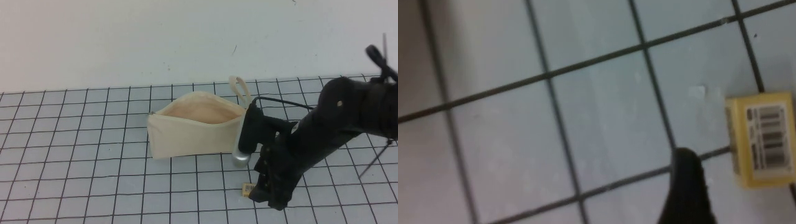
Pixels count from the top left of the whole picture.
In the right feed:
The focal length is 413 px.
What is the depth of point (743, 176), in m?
0.16
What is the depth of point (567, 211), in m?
0.17
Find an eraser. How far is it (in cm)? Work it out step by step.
Pixel: (763, 137)
Edge pixels: (757, 94), (769, 186)
Size in pixels = √((769 - 757)² + (186 - 94)²) = 93 px
Actual size ≈ 3.6 cm
Distance = focal length × actual size / size in pixels = 413 × 3.6 / 93 = 16.0 cm
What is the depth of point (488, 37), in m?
0.17
